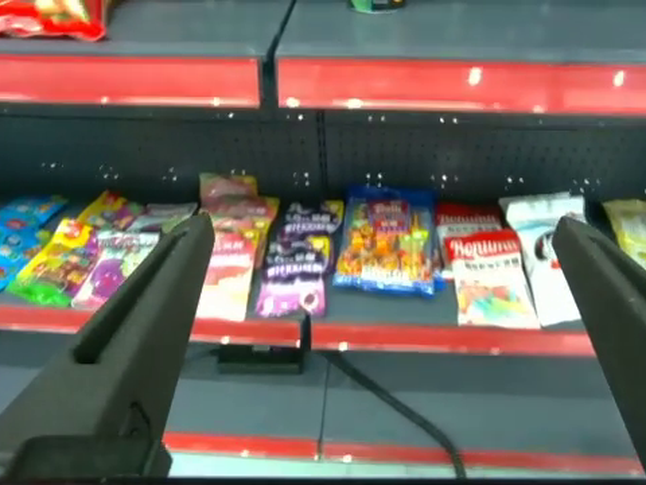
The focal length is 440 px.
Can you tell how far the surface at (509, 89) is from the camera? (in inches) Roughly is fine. Estimated at 14 in.
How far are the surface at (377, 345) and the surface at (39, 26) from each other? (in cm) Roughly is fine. Estimated: 56 cm.
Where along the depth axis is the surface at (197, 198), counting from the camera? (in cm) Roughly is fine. It's about 90 cm away.
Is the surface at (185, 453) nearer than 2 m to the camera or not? Yes.
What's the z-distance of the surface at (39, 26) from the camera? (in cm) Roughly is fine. The depth is 43 cm.
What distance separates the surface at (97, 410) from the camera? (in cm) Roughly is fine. 7 cm from the camera.
